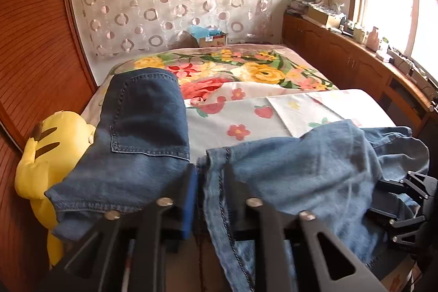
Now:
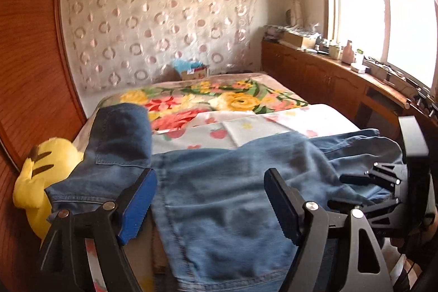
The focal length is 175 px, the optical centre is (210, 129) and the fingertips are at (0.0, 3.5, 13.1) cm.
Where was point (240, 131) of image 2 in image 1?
[287, 110]
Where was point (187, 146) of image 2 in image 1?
[229, 126]
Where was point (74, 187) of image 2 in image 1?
[84, 191]
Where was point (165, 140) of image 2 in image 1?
[201, 117]
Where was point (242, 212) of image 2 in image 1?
[312, 221]
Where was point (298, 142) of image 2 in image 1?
[357, 134]
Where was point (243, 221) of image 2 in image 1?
[313, 232]
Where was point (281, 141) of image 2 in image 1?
[342, 131]
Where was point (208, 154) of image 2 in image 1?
[275, 147]
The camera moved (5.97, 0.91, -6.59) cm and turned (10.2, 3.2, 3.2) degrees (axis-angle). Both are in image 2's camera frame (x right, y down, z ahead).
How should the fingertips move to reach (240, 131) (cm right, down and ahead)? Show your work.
In image 1: (287, 110)
Lens distortion: too large to triangulate
Depth ≈ 36.8 cm
Right of the camera = (x - centre x) · depth / focal length = (240 - 210) · 36.8 / 175 = 6.3 cm
Down from the camera = (y - centre y) · depth / focal length = (131 - 129) · 36.8 / 175 = 0.4 cm
From the fingertips = (right, down, depth) - fingertips = (6.3, 0.4, 36.8) - (0.0, 3.5, 13.1) = (6.3, -3.1, 23.7) cm
Between the fingers? no
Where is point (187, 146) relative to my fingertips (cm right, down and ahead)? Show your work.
In image 1: (229, 126)
Lens distortion: small
Corrected for the turn = (229, 126) rotated by (-10.2, -3.2, -3.2) degrees = (220, 157)
Disparity in x = 220 - 187 = 33 px
Pixels from centre = 220 - 210 = 10 px
Depth = (focal length · move right - pixels from centre · move ahead) / disparity = (175 · 5.97 - 10 · (-6.59)) / 33 = (1044.75 - (-65.9)) / 33 = 1110.65 / 33 = 33.7 cm
Right of the camera = (x - centre x) · depth / focal length = (187 - 210) · 33.7 / 175 = -4.4 cm
Down from the camera = (y - centre y) · depth / focal length = (146 - 129) · 33.7 / 175 = 3.3 cm
From the fingertips = (right, down, depth) - fingertips = (-4.4, 3.3, 33.7) - (0.0, 3.5, 13.1) = (-4.4, -0.2, 20.6) cm
Between the fingers? no
